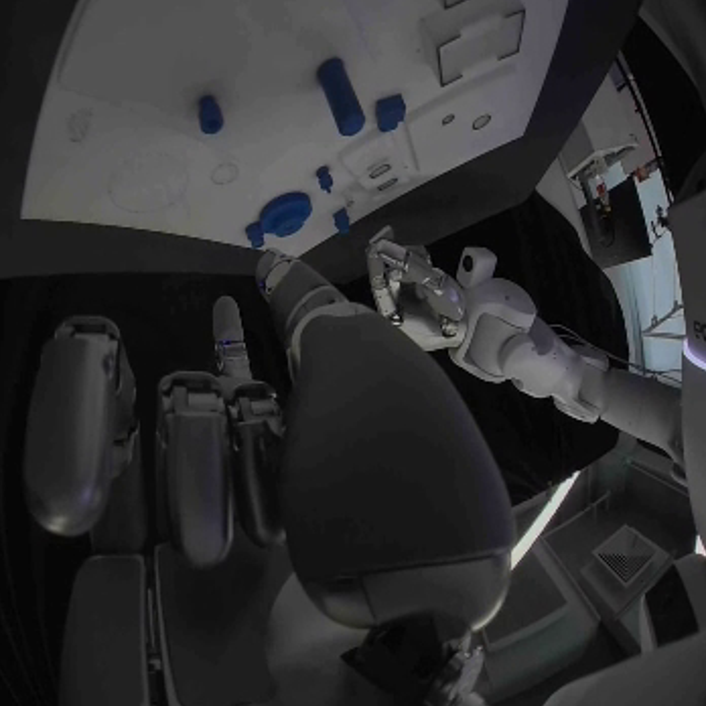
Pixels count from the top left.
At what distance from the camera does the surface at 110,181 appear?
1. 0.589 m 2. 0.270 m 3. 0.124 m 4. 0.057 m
3
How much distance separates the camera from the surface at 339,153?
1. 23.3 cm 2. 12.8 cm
1
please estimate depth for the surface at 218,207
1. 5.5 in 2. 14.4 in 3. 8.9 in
3
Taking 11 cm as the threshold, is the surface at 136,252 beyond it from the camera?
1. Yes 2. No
1
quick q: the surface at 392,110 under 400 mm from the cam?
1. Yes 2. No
1
